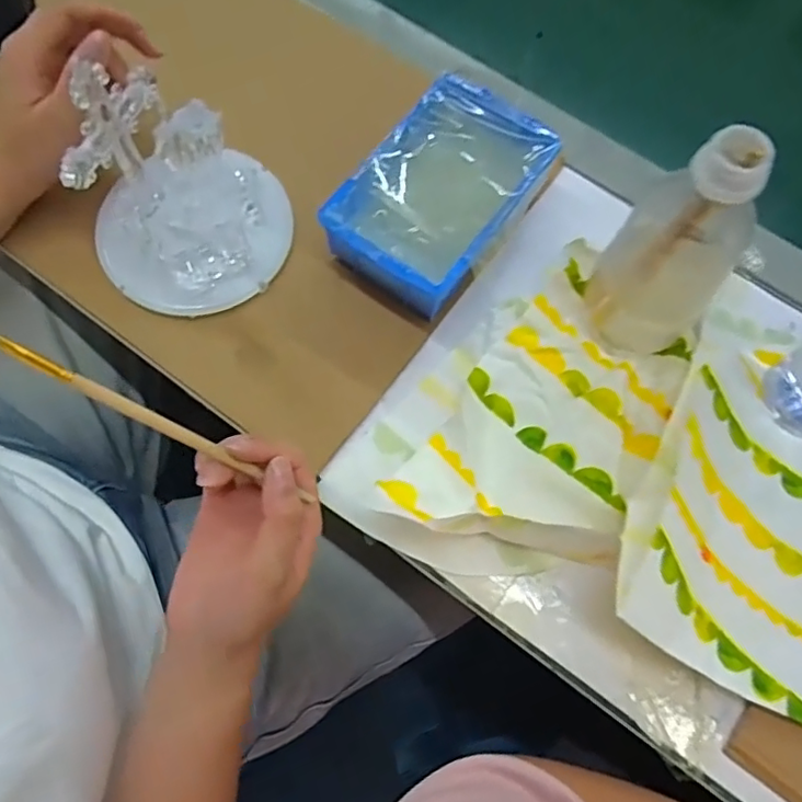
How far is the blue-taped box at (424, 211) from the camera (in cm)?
42.2
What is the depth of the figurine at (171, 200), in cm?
39.2
